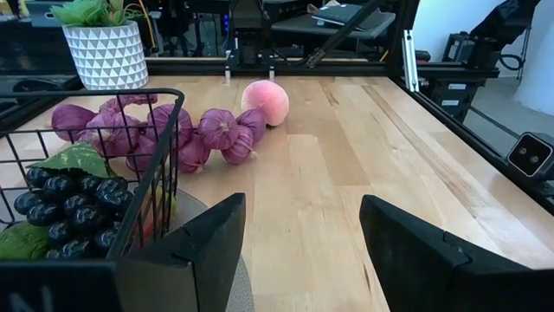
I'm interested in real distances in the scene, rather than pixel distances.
The point at (539,224) is how far from the point at (488,254)? Tell me briefly. That's roughly 12.7 inches.
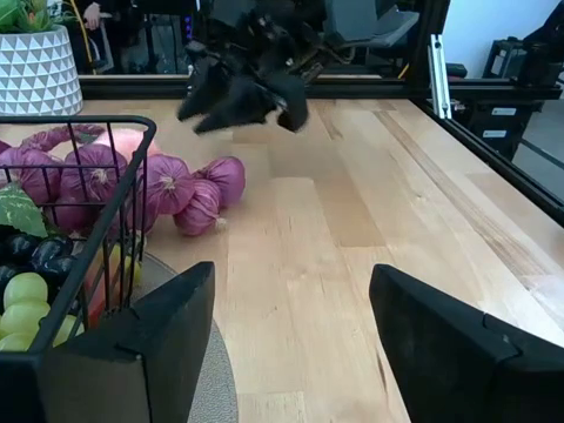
The point at (350,237) is how far from the point at (324,135)? Tell me briefly. That's roughly 9.9 inches.
